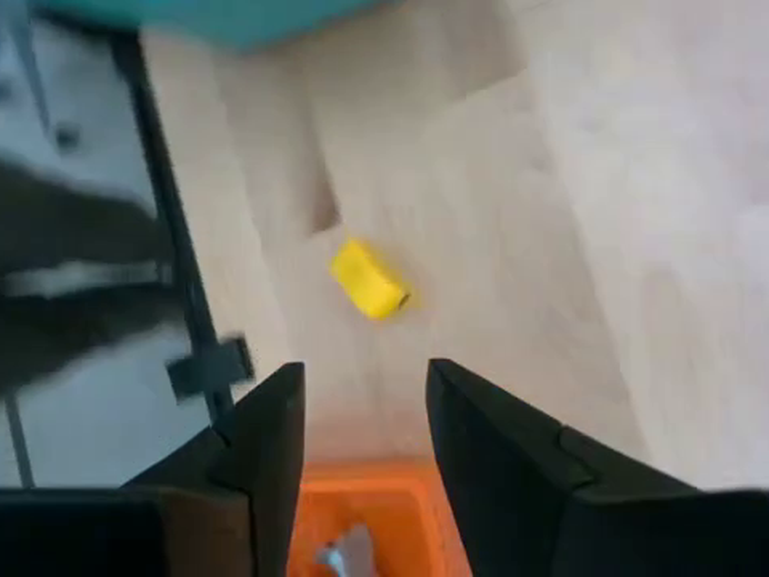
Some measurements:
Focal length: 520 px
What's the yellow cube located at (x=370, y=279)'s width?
0.020 m
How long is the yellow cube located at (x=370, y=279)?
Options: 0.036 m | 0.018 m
0.036 m
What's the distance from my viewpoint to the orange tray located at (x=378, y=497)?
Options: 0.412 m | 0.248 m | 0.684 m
0.248 m
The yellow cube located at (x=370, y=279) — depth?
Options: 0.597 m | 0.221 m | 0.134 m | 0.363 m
0.221 m
